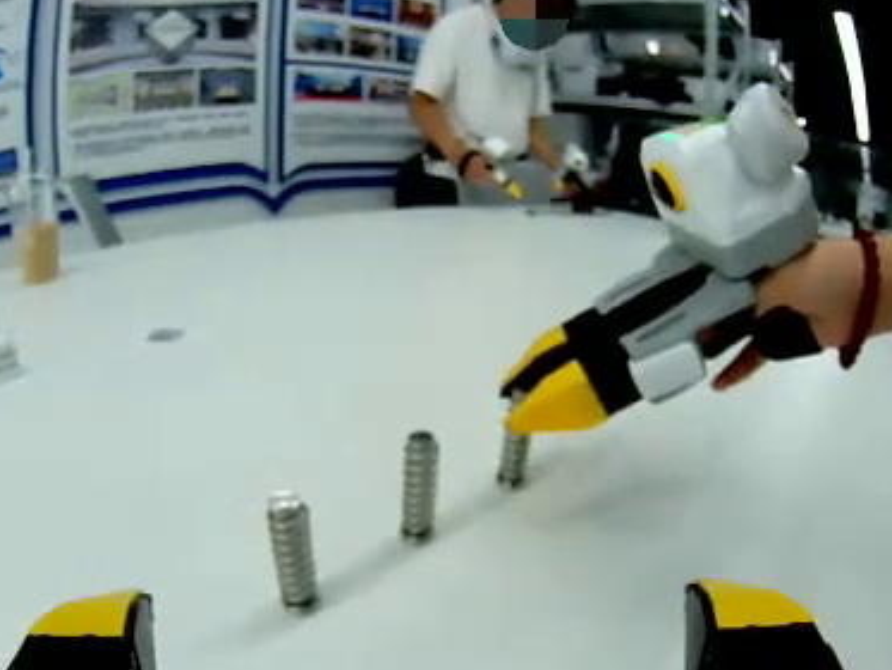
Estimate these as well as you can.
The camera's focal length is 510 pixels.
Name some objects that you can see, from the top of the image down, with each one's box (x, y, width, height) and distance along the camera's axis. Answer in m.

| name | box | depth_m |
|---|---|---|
| white storage bin | [550, 34, 48, 33] | 2.320 |
| white storage bin | [555, 62, 45, 34] | 2.269 |
| metal spring | [497, 395, 34, 93] | 0.276 |
| metal spring | [402, 431, 38, 112] | 0.216 |
| metal spring | [268, 493, 50, 117] | 0.170 |

